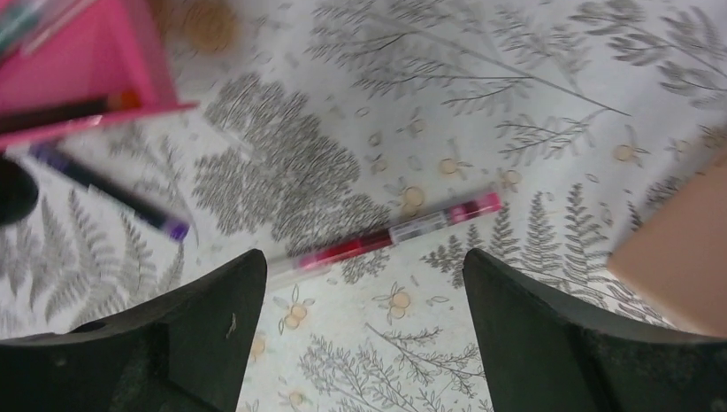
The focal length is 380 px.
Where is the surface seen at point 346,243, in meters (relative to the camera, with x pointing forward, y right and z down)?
(0.212, -0.009, 0.021)

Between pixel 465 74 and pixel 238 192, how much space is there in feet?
0.45

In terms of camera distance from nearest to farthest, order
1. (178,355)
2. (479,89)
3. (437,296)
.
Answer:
(178,355) → (479,89) → (437,296)

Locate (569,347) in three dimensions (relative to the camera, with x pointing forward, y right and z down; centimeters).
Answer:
(7.1, 3.9, 2.7)

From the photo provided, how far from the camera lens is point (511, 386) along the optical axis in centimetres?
9.9

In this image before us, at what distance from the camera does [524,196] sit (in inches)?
7.93

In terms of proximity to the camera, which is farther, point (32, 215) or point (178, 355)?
point (32, 215)

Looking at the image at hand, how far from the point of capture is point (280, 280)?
0.734 ft

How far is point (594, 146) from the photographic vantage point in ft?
0.64

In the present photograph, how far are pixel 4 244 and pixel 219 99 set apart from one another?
171mm

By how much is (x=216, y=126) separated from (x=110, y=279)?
119 mm

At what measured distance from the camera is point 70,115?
14.3cm

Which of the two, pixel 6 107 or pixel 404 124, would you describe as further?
pixel 404 124

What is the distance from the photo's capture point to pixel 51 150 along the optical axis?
22.1 cm

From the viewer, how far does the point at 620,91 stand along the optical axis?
188 mm

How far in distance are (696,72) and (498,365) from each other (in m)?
0.18

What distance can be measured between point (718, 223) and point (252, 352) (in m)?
0.25

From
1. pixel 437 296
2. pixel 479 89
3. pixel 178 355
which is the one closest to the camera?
pixel 178 355

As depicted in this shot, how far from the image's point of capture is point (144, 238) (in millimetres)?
228

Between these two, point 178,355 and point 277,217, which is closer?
point 178,355

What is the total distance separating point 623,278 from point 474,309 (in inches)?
4.31

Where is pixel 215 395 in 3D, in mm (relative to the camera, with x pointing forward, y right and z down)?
(99, -39, 50)

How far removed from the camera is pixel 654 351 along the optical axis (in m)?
0.05
